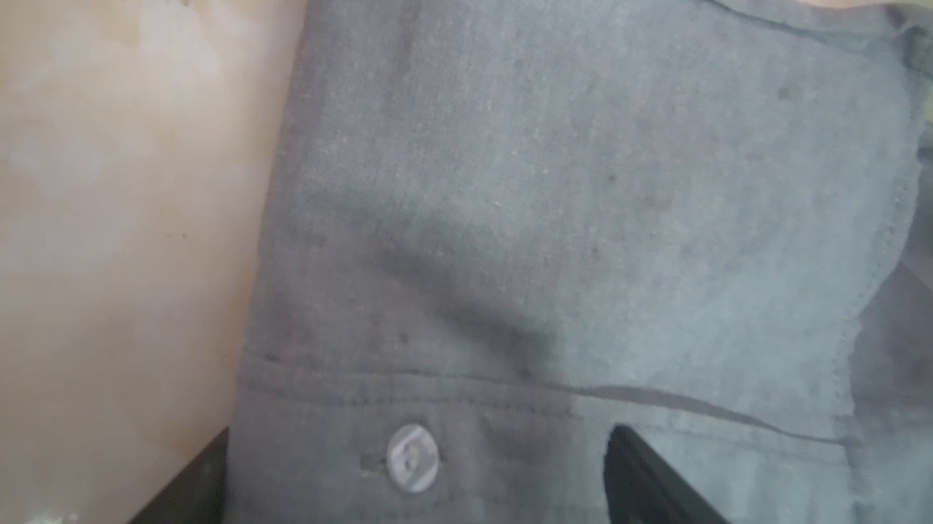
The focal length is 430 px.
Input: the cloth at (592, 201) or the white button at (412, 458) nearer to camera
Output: the white button
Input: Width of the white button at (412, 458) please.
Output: 0.011 metres
